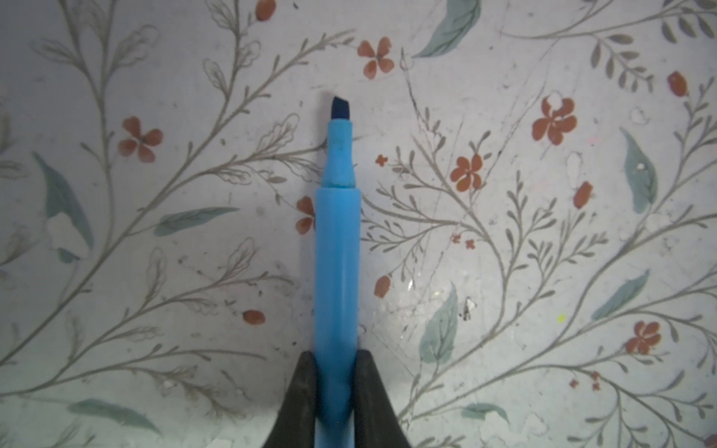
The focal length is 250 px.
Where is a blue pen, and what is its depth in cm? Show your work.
Location: (337, 195)
Edges: (315, 272), (358, 273)
Apparent size = √((358 − 315)² + (273 − 272)²) = 43 px
Real size ≈ 1.4 cm
Depth = focal length × real size ÷ apparent size = 250 × 1.4 ÷ 43 = 8.1 cm
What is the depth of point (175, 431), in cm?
9.9
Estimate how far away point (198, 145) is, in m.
0.085
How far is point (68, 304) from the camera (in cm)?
9.0
